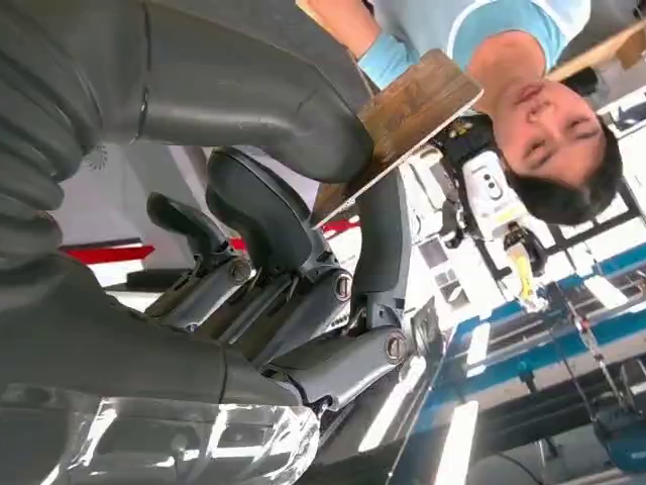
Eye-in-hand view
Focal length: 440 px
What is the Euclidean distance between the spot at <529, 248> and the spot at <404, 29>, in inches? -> About 53 in.
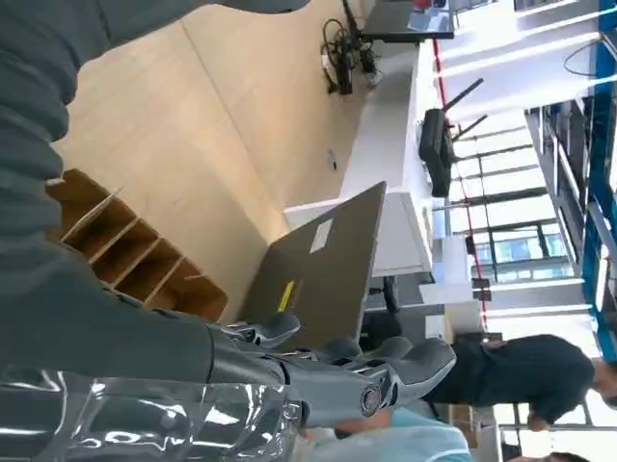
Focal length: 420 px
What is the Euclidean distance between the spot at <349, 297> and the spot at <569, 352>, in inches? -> About 81 in.
